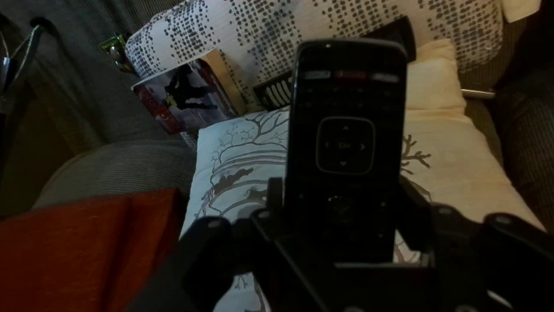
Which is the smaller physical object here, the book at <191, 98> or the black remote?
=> the black remote
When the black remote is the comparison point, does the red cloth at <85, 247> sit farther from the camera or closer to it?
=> farther
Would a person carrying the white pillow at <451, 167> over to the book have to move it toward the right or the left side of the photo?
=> left
